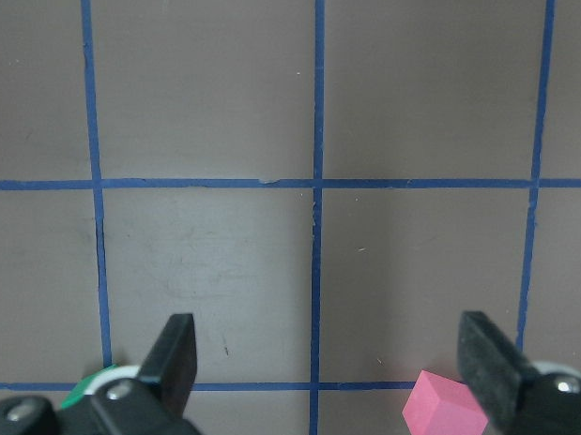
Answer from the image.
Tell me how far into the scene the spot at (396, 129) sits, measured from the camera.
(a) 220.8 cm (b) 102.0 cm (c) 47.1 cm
c
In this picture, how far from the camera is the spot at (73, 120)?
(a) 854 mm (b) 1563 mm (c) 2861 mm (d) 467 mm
d
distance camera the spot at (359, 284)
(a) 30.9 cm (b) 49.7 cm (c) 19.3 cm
b
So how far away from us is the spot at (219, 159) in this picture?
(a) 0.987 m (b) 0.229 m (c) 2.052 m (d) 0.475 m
d
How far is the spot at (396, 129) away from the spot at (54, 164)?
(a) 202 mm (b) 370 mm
b
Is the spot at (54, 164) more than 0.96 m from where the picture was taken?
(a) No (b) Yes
a
